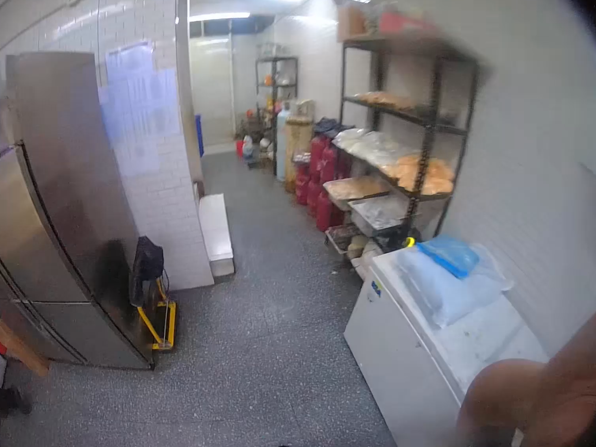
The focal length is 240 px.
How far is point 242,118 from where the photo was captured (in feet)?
15.635

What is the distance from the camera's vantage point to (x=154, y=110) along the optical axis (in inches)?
43.19

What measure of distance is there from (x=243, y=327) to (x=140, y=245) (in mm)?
962

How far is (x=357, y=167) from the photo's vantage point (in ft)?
7.421

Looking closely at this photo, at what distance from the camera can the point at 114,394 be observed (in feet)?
3.047

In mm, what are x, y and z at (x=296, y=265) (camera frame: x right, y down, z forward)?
(-16, 406, 2302)

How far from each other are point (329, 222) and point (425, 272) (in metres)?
1.636

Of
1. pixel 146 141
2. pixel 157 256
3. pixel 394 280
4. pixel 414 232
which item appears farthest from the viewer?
pixel 414 232

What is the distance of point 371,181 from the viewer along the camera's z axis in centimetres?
229.0

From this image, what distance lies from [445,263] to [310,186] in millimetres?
2025

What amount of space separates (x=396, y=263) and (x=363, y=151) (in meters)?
0.964

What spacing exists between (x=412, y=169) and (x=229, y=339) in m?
1.722

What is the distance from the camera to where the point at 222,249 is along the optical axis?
218.6 cm

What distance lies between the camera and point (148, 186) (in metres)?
1.264

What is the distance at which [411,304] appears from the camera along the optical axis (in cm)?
93.5

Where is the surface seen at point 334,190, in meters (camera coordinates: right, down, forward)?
(0.295, -0.268, 1.955)

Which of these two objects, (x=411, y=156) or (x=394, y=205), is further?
(x=394, y=205)

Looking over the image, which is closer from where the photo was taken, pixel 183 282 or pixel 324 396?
pixel 324 396

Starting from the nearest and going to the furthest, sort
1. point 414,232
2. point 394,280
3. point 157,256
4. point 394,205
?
point 394,280
point 157,256
point 414,232
point 394,205

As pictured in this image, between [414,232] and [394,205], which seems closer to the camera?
[414,232]

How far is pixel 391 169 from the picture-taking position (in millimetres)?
1450

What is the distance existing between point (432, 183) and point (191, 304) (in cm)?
195.6

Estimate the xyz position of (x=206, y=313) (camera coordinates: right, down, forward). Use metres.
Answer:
(-0.708, 0.715, 1.725)
